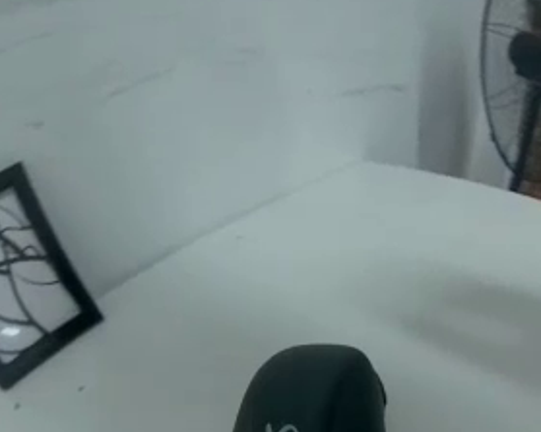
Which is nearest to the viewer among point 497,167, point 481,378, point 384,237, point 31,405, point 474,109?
point 481,378

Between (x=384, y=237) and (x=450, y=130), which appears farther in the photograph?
(x=450, y=130)

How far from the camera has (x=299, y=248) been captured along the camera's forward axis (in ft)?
1.00

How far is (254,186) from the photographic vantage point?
40.3 cm

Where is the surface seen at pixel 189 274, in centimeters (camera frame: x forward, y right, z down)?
(28.8, -8.2, 5.5)

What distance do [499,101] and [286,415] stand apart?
908 mm

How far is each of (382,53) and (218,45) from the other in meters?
0.38

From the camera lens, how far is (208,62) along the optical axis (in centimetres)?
32.7

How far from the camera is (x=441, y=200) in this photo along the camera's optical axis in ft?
1.26

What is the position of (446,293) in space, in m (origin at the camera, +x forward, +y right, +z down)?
(0.215, 0.148, 0.058)

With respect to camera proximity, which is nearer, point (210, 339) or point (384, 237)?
point (210, 339)

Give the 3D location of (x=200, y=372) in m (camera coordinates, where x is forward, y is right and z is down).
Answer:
(0.177, -0.050, 0.103)

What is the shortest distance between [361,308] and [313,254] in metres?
0.09

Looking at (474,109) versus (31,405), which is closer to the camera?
(31,405)

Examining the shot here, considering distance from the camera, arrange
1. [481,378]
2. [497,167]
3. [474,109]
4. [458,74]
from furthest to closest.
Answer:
[497,167] > [474,109] > [458,74] > [481,378]

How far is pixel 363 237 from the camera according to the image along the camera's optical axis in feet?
1.02

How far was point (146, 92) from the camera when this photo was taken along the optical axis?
289 millimetres

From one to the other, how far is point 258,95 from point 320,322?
295mm

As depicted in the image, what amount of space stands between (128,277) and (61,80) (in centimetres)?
19.8

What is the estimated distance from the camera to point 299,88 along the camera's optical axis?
0.43 meters

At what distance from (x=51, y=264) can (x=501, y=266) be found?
0.41 m

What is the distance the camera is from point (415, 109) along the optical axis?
27.36 inches

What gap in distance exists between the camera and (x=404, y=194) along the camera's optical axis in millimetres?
408
